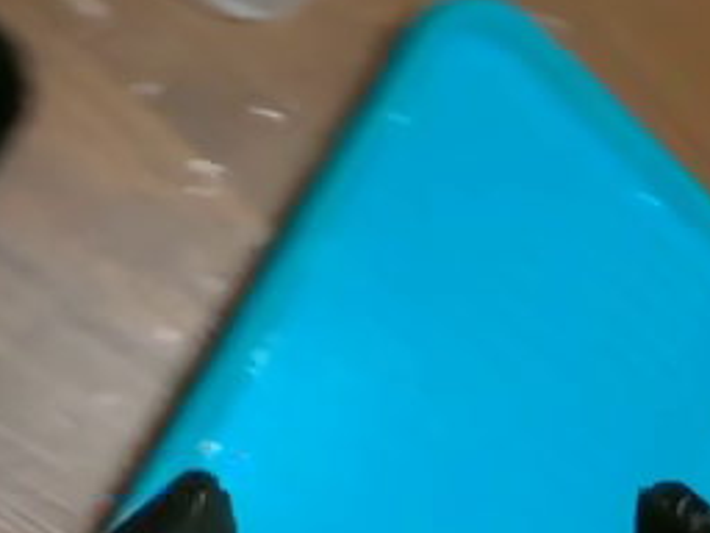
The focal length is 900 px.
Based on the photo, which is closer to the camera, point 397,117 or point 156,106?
point 156,106

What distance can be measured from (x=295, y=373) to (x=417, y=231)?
0.084m

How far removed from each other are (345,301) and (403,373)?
42 mm

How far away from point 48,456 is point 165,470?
4.0 cm

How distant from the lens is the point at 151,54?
35.1 centimetres

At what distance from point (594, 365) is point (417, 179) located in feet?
0.437

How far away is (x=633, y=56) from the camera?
48.7 cm

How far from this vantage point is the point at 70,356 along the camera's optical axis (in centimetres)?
32.7

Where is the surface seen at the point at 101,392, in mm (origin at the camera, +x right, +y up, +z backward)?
(-88, -44, -331)

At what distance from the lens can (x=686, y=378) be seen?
1.558ft

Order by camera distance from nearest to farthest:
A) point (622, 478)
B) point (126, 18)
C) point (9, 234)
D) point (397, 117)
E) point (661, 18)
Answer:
point (9, 234) < point (126, 18) < point (397, 117) < point (622, 478) < point (661, 18)

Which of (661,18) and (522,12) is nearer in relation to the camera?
(522,12)

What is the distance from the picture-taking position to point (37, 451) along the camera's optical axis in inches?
12.56

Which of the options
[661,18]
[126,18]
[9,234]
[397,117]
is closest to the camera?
[9,234]

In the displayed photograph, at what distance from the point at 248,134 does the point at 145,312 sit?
82mm

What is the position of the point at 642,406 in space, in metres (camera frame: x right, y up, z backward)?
(0.148, -0.072, -0.458)

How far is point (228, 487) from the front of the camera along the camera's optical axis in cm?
34.9

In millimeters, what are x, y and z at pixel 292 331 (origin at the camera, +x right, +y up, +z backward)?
(-24, -25, -367)

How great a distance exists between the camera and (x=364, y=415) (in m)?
0.379

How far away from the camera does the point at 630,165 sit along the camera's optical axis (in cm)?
47.1

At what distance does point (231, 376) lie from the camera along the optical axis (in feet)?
1.149

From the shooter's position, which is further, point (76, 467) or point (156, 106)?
point (156, 106)

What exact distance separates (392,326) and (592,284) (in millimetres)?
120
